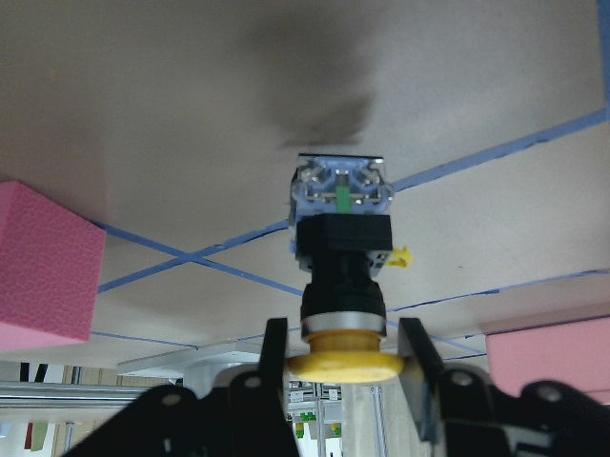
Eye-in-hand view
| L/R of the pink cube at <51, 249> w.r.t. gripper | left |
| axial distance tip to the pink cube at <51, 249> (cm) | 4.4 |
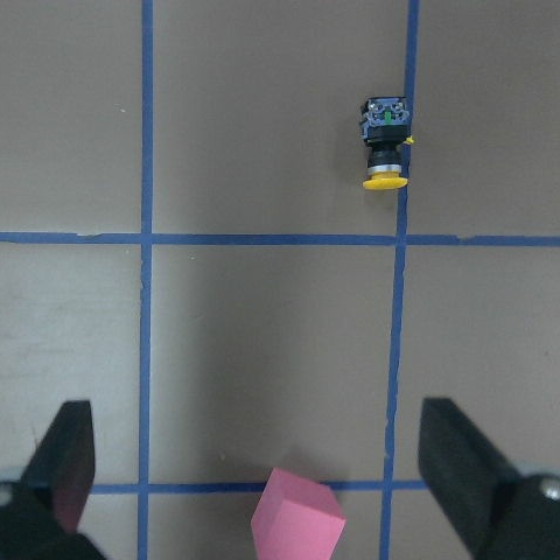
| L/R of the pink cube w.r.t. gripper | right |
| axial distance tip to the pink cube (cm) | 27.0 |
